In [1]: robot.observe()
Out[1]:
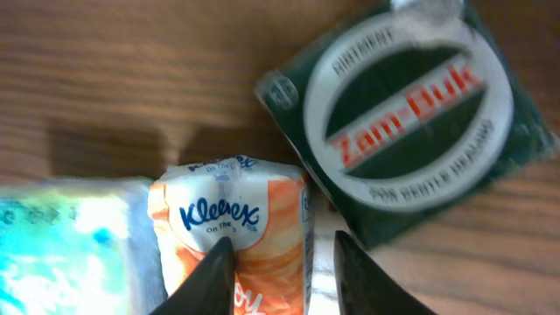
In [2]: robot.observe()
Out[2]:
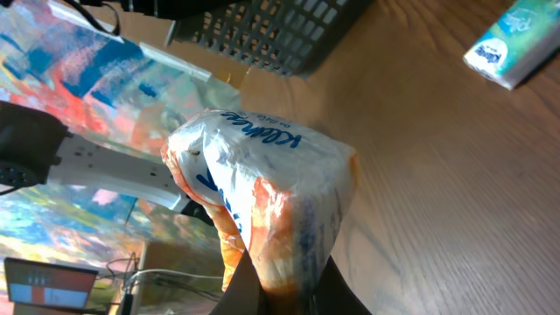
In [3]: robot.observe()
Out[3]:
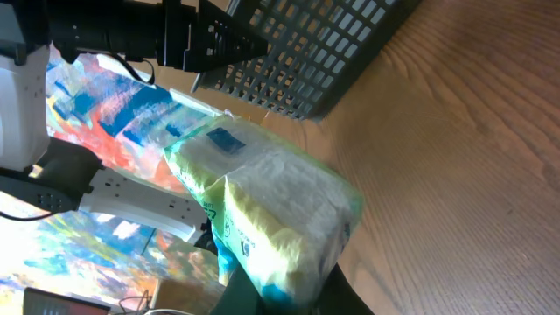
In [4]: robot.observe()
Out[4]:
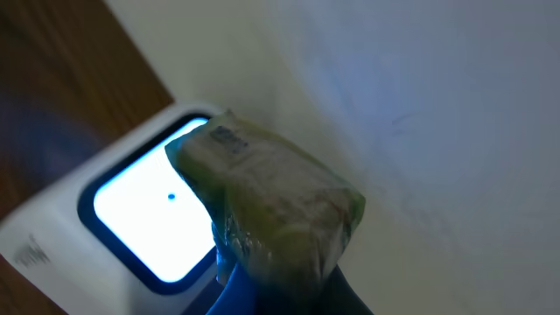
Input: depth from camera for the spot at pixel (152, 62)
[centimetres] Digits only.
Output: 25.2
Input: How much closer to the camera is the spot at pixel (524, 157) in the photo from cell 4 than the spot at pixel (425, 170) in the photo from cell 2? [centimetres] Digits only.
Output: 16.1
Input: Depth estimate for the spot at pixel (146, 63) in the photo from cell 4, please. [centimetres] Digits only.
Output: 25.5
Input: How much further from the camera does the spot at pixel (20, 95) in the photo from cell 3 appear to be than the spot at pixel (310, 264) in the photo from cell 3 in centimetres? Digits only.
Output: 24.5
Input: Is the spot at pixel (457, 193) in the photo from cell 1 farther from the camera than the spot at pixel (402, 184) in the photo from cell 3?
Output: no
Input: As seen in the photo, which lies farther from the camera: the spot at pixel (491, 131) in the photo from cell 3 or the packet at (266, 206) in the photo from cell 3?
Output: spot at pixel (491, 131) in the photo from cell 3
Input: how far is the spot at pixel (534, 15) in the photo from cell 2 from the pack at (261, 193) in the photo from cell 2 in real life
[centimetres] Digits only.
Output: 30.5
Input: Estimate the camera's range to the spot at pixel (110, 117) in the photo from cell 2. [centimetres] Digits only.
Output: 102.8
